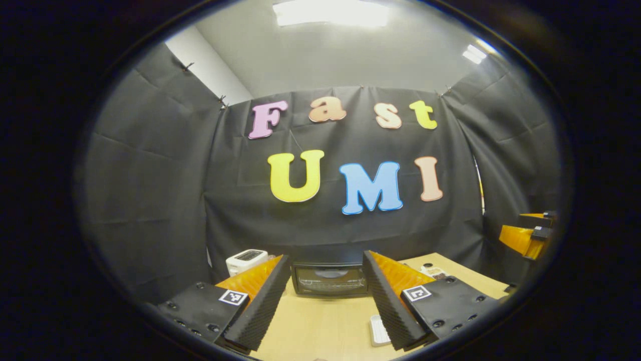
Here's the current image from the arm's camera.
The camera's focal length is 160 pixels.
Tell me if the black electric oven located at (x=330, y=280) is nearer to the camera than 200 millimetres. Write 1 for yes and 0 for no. 0
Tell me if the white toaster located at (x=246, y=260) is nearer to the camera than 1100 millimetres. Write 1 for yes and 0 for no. 1
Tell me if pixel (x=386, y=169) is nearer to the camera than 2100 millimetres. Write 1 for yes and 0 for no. 1
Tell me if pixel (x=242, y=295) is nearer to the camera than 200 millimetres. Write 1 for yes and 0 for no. 1
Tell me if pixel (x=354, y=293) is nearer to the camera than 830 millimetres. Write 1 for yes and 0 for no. 1
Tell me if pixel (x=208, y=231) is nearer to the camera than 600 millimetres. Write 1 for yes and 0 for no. 0
